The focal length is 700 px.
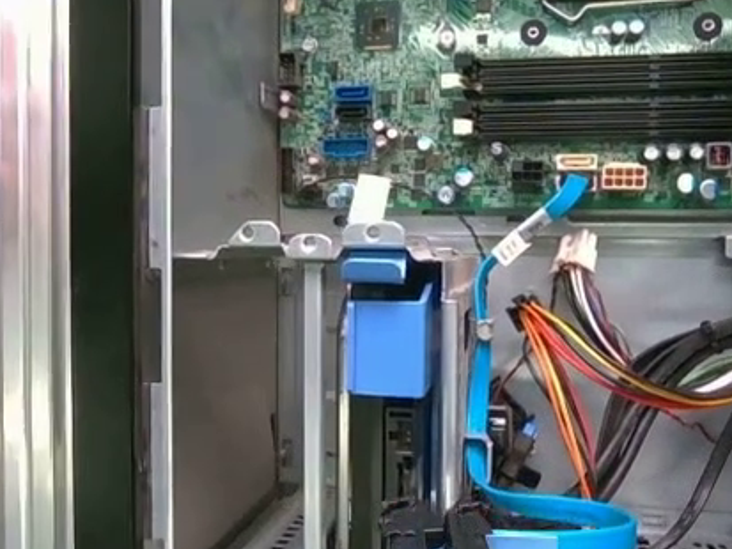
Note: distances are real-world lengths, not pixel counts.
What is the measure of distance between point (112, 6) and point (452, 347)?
5.25 inches

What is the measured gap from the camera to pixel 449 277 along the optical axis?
21.3 centimetres

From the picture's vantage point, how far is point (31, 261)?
0.402 m

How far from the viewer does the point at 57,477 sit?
0.405m

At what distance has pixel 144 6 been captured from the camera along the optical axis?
194 millimetres

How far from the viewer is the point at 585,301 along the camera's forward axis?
303 millimetres

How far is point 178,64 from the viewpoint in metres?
0.256

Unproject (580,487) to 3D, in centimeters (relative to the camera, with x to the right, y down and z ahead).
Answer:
(8.1, 8.1, 26.3)

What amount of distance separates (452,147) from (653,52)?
3.86 inches

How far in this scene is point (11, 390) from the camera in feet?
1.332

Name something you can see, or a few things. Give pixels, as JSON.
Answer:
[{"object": "flat blue cable", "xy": [481, 371]}]

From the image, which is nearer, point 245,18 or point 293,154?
point 245,18

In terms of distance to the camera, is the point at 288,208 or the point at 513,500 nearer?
the point at 513,500

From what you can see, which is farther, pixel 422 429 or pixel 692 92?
pixel 692 92

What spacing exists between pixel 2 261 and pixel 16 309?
0.029 metres

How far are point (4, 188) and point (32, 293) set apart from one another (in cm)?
6.2

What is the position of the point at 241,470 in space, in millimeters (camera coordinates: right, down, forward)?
(-54, 85, 306)

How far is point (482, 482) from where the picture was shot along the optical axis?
0.253 m
